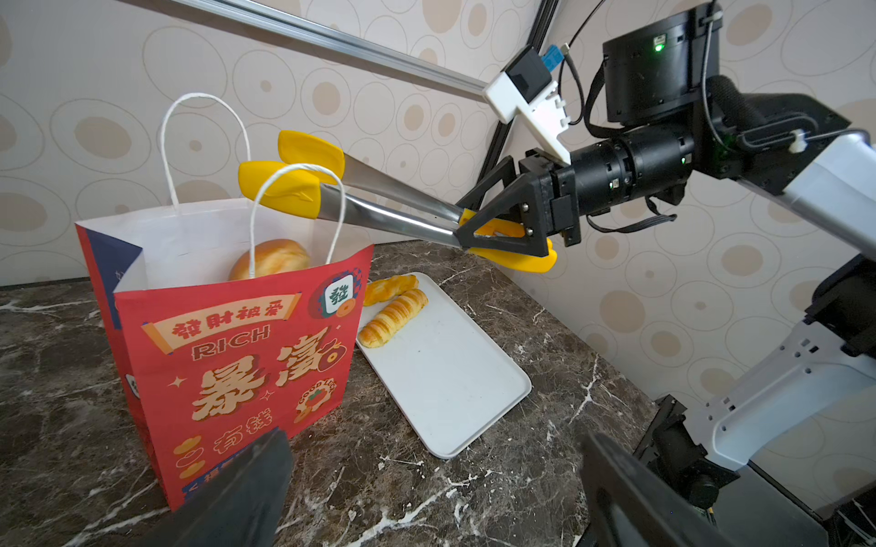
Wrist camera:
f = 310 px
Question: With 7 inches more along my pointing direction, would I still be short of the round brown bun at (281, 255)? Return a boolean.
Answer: true

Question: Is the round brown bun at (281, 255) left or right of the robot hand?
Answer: left

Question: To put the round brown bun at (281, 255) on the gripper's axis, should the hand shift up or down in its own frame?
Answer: down

